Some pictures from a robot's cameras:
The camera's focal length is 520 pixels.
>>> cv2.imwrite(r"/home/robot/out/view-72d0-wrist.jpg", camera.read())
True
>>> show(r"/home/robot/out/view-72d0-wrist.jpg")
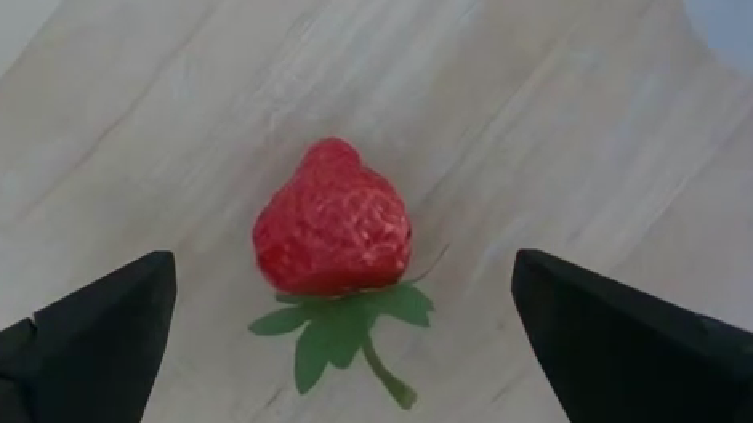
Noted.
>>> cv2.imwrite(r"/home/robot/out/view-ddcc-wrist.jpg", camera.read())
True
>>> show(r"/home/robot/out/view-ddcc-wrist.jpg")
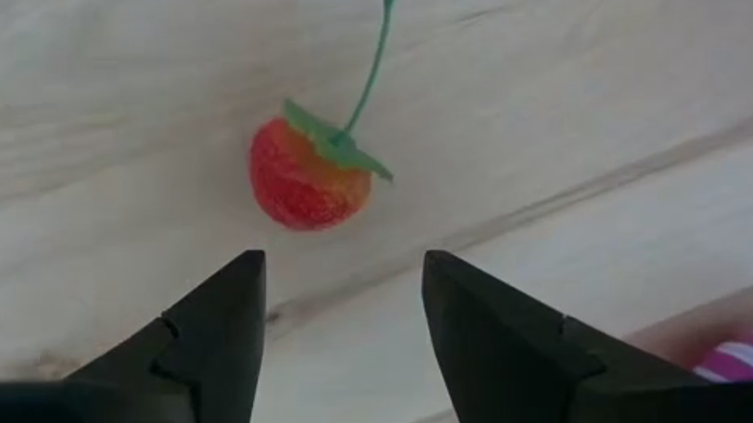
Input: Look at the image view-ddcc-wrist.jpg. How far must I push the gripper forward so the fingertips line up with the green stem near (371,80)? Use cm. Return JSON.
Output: {"estimate_cm": 2.3}
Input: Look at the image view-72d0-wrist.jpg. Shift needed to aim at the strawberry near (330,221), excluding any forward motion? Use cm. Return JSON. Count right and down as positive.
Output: {"right_cm": -0.5, "down_cm": -1.6}
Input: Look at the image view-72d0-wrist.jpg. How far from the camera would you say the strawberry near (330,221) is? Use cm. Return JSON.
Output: {"estimate_cm": 9.8}
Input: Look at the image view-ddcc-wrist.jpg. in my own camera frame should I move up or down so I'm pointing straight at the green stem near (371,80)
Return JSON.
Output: {"estimate": "up"}
